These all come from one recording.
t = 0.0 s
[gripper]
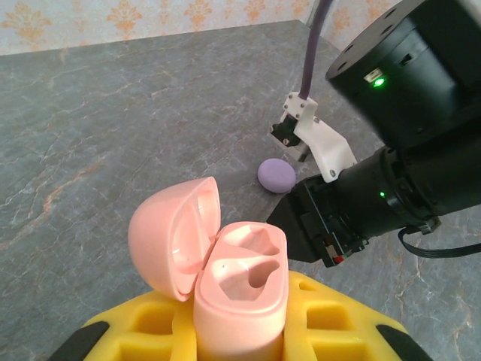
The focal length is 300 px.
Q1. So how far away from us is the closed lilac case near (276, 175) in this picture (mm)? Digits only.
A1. 372

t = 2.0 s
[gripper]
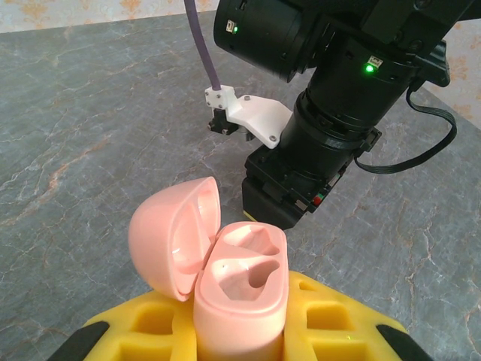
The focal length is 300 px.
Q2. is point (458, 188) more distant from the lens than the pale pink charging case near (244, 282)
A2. Yes.

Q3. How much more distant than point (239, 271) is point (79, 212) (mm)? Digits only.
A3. 212

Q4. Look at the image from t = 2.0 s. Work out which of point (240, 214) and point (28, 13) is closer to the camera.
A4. point (240, 214)

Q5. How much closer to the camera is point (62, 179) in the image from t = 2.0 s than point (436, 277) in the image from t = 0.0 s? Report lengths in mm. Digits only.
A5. 50

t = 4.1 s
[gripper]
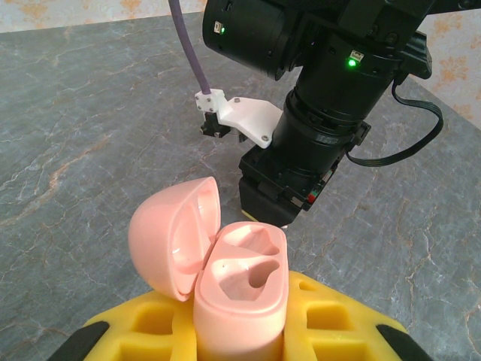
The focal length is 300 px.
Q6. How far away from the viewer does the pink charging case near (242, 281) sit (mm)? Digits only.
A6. 73

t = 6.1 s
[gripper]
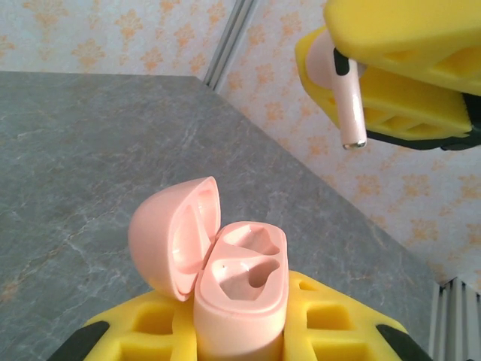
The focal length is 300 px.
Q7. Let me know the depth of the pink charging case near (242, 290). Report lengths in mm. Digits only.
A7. 71

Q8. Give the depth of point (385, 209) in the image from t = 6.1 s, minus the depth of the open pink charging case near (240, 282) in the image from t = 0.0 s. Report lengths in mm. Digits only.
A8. 568

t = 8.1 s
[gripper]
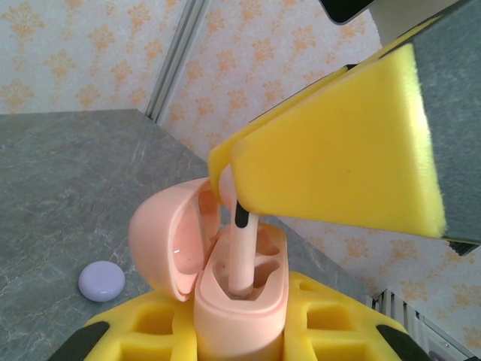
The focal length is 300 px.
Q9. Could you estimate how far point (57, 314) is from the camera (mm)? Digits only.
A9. 299

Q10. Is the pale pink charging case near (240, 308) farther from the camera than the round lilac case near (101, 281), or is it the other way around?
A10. round lilac case

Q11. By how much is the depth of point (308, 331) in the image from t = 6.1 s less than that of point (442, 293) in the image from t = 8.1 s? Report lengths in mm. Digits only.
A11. 545

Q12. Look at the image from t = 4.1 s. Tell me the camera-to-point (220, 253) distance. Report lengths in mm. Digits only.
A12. 77

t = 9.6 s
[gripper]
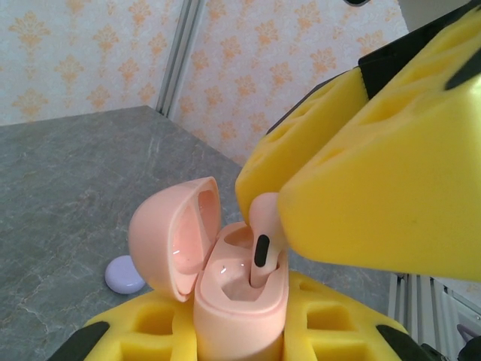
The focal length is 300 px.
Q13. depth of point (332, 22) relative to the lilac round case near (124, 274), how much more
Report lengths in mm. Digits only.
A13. 230

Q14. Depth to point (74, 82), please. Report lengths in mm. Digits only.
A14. 580

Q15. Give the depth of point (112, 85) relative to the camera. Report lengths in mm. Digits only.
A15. 661

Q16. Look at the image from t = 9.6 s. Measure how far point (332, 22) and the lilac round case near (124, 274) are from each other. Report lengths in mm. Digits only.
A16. 577

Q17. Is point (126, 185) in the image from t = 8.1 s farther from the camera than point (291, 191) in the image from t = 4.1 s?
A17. Yes.

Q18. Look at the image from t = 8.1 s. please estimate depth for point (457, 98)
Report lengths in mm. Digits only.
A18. 48

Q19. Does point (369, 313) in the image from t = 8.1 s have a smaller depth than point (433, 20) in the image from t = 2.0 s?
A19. Yes.

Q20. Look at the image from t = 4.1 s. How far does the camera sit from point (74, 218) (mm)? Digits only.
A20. 281

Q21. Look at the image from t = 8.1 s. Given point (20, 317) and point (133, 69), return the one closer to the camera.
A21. point (20, 317)

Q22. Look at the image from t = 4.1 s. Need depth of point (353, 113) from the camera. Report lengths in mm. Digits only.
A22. 196

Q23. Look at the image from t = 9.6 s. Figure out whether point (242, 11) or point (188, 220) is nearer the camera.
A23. point (188, 220)

